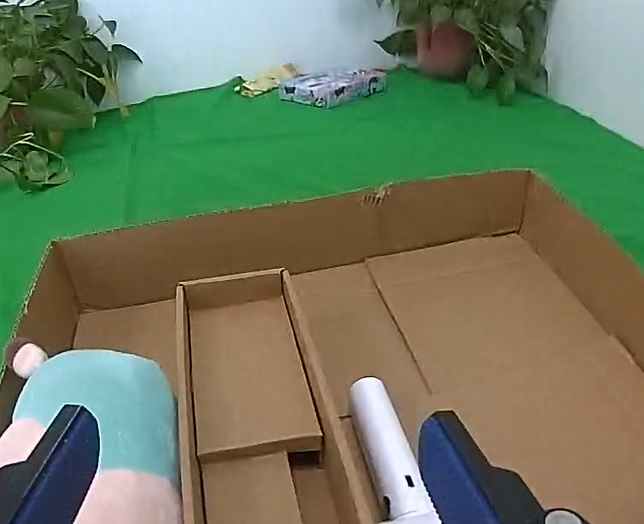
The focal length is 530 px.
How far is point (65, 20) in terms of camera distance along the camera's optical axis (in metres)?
0.88

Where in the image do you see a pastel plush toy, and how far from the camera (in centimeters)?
(118, 424), 23.1 centimeters

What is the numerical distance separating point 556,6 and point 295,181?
0.71m

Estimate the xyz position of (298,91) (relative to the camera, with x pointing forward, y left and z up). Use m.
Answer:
(0.963, 0.041, 0.325)

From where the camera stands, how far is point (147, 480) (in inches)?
8.47

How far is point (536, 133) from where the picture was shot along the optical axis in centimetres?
80.8

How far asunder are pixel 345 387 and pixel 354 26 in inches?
39.87

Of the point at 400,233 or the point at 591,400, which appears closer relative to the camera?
the point at 591,400

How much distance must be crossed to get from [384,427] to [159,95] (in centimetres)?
102.6

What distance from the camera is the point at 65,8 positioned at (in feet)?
2.89

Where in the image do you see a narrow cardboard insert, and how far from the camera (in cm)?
(254, 364), 32.5 cm

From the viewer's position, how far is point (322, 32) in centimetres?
113.5

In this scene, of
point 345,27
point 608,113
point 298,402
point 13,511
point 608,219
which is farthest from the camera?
point 345,27

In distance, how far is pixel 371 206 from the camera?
18.26 inches

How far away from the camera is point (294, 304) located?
34.9 centimetres

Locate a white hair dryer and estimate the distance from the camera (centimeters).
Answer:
(382, 441), 28.4 centimeters

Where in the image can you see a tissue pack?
(331,87)

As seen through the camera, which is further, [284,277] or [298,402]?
[284,277]

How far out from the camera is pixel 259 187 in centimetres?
65.7

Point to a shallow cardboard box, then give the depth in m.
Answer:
(450, 194), 0.477 m

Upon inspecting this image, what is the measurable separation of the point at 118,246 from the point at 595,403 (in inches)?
15.63

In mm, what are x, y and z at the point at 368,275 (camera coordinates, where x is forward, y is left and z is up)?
(473, -42, -12)
